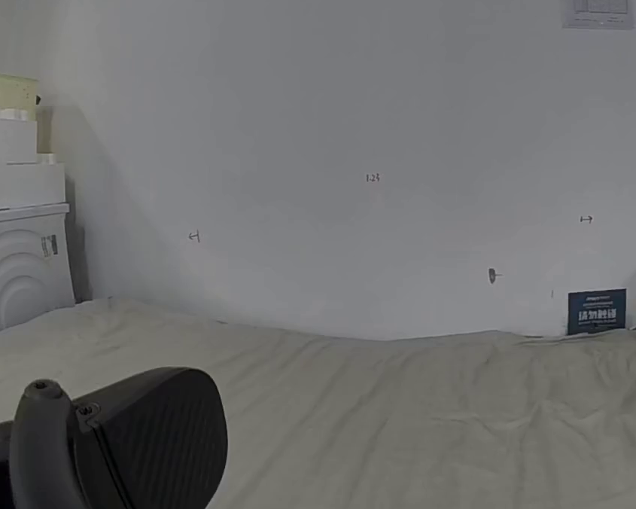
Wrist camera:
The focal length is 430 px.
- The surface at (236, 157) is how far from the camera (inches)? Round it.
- ~54in
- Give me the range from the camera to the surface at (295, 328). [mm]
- ~1395mm
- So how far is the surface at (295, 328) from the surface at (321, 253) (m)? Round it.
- ~0.27m
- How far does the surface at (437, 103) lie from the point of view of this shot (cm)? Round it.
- ~111cm
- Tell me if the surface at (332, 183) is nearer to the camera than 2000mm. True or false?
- true
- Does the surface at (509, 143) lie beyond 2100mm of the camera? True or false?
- false
